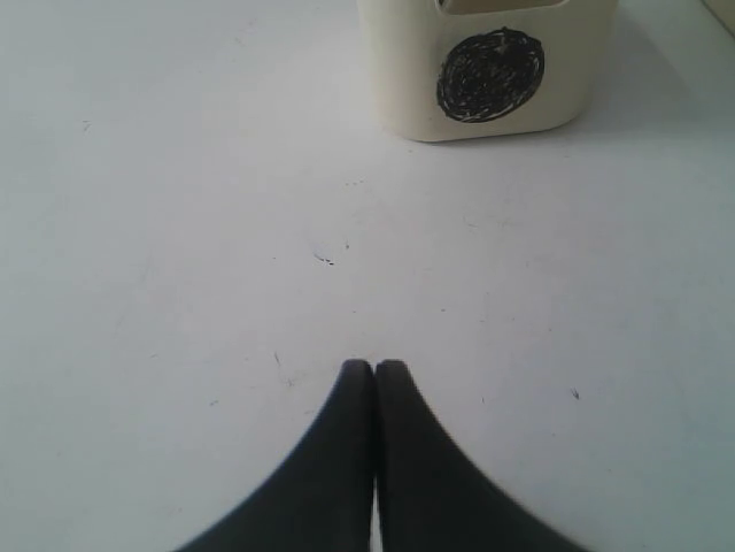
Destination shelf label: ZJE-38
For the surface at (635, 319) and the circle bin at (488, 69), whose distance to the camera is larger?
The circle bin at (488, 69) is deeper.
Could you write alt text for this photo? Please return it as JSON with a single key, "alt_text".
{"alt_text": "A dark gripper above a scuffed white surface, with a cream container marked by a scribbled black circle near the top."}
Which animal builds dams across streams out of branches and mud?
The beaver
Is the surface at (132, 109) more remote from the camera than the surface at (299, 434)? Answer yes or no.
yes
Let me know the depth of the surface at (171, 435). Answer in centimetres. A rough figure will do.
Looks like 25cm.
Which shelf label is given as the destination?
The destination shelf label is ZJE-38.
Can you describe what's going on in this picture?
A camera looks down on a mostly empty white surface dotted with small dark scuffs and marks. A cream container with a scribbled black circle on its front stands near the top, partly cut off by the edge of the photo. The dark fingers of a gripper reach in from the bottom.
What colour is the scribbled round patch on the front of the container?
Black
Determine whether the surface at (531, 90) is positioned at a distance of less than 20cm from the camera. Answer yes or no.
no
